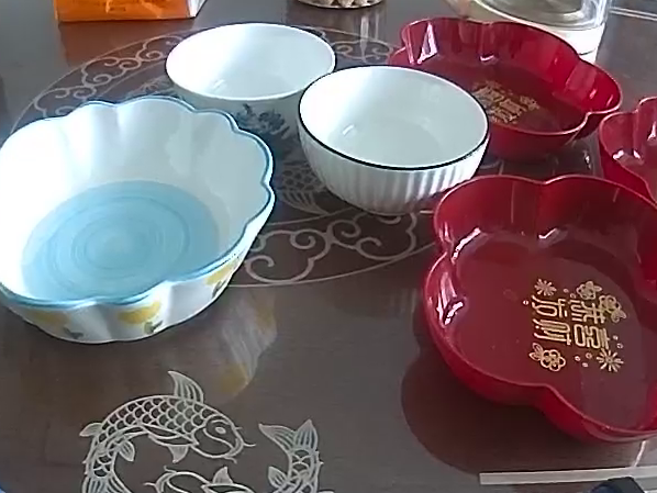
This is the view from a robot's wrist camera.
Work out how far the plain white bowl at [389, 135] is from the camera's viewpoint.
(A) 1746 mm
(B) 856 mm
(C) 206 mm
(D) 420 mm
D
Do you know how wide the plain white bowl at [389, 135] is?
(A) 208 mm
(B) 108 mm
B
What is the distance between the camera and the scalloped blue-and-white bowl at [108, 220]?
(A) 1502 mm
(B) 393 mm
(C) 201 mm
(D) 768 mm
B
